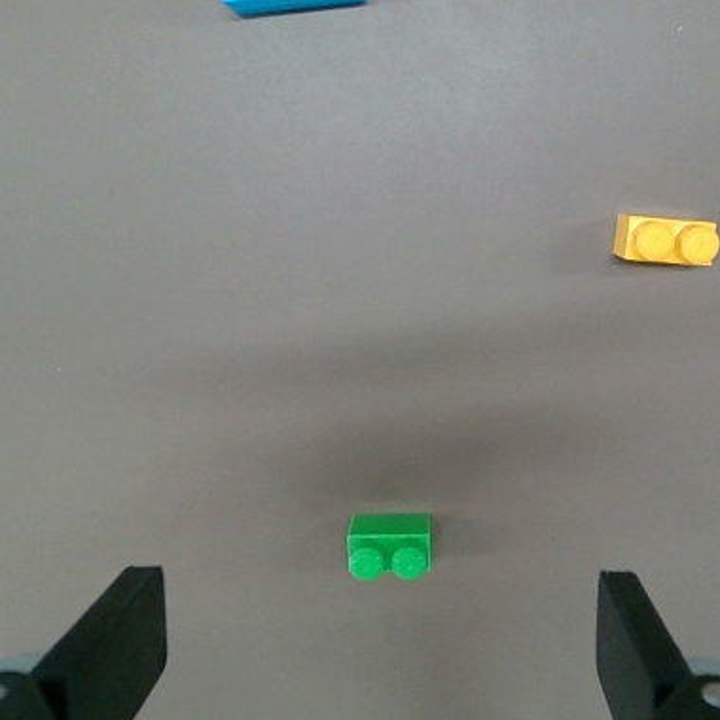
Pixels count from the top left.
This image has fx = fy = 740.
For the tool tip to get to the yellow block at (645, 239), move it sixteen centimetres right, eight centimetres up and thirty-five centimetres forward.
